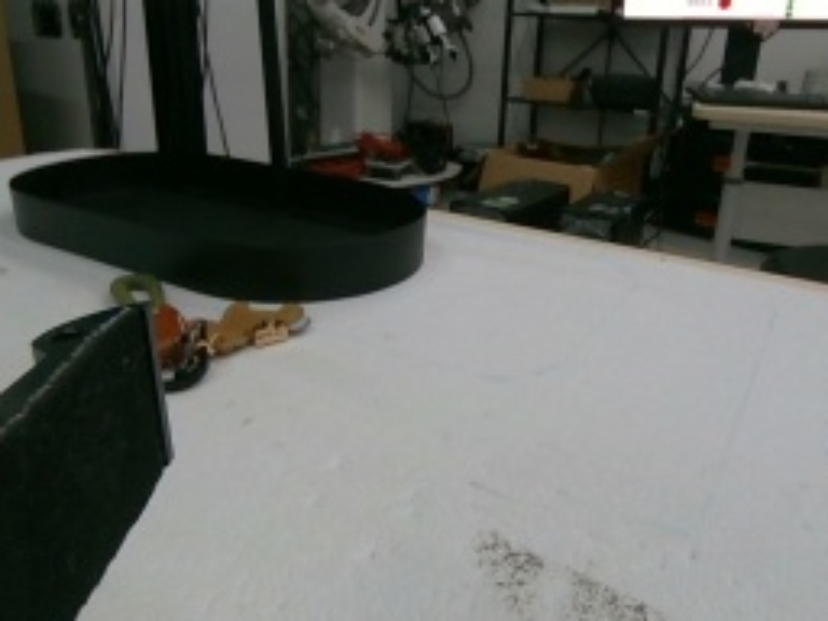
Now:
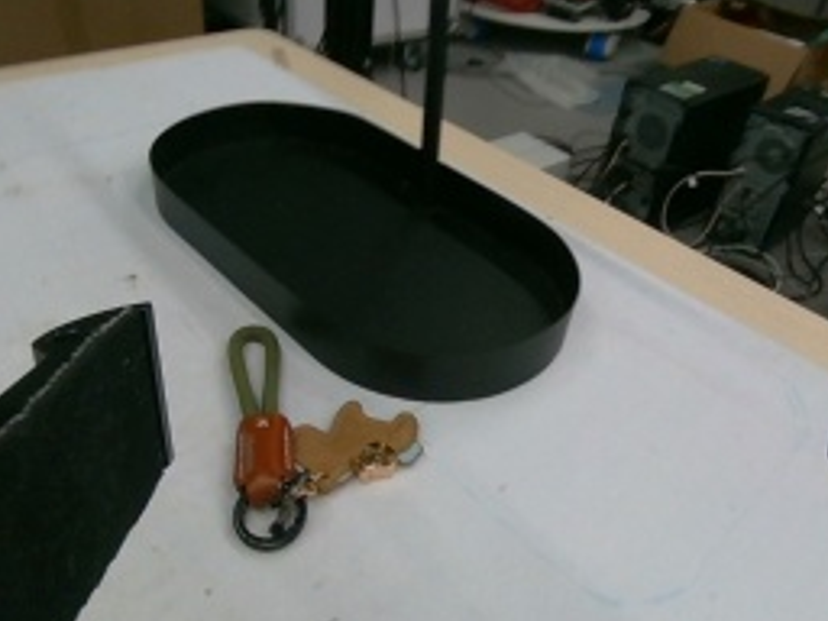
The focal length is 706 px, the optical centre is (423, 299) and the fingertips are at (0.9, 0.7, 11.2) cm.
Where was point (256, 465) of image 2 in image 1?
[157, 336]
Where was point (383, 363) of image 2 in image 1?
[263, 280]
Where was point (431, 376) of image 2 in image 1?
[310, 278]
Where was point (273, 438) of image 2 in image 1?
[166, 318]
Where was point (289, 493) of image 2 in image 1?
[188, 345]
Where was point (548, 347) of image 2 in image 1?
[409, 256]
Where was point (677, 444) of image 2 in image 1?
[534, 299]
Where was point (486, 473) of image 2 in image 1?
[372, 330]
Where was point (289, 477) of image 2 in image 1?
[184, 333]
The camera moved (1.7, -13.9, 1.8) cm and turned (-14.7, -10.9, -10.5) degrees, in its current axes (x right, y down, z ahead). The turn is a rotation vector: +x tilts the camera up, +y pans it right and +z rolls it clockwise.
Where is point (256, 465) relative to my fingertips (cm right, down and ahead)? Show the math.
Same point in image 1: (157, 336)
Lens distortion: small
With the camera's turn undone = (157, 336) rotated by (14.7, 10.9, 10.5) degrees = (311, 120)
Shift in y = 120 - 465 = -345 px
Pixels from centre = 120 - 299 = -179 px
Depth = (focal length * move down - pixels from centre * move ahead) / shift = (706 * (-13.9) - (-179) * 1.8) / (-345) = (-9813.4 - (-322.2)) / (-345) = -9491.2 / (-345) = 27.5 cm
Right of the camera = (x - centre x) * depth / focal length = (256 - 423) * 27.5 / 706 = -6.5 cm
Down from the camera = (y - centre y) * depth / focal length = (465 - 299) * 27.5 / 706 = 6.5 cm
From the fingertips = (right, down, depth) - fingertips = (-6.5, 6.5, 27.5) - (0.9, 0.7, 11.2) = (-7.4, 5.8, 16.3) cm
Would the fingertips close on that exact spot? no
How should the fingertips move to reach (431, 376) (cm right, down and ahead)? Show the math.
Same point in image 1: (310, 278)
Lens distortion: small
With the camera's turn undone = (310, 278) rotated by (14.7, 10.9, 10.5) degrees = (466, 84)
Shift in y = 84 - 376 = -292 px
Pixels from centre = 84 - 299 = -215 px
Depth = (focal length * move down - pixels from centre * move ahead) / shift = (706 * (-13.9) - (-215) * 1.8) / (-292) = (-9813.4 - (-387)) / (-292) = -9426.4 / (-292) = 32.3 cm
Right of the camera = (x - centre x) * depth / focal length = (431 - 423) * 32.3 / 706 = 0.4 cm
Down from the camera = (y - centre y) * depth / focal length = (376 - 299) * 32.3 / 706 = 3.5 cm
From the fingertips = (right, down, depth) - fingertips = (0.4, 3.5, 32.3) - (0.9, 0.7, 11.2) = (-0.5, 2.8, 21.1) cm
Would the fingertips close on that exact spot? no
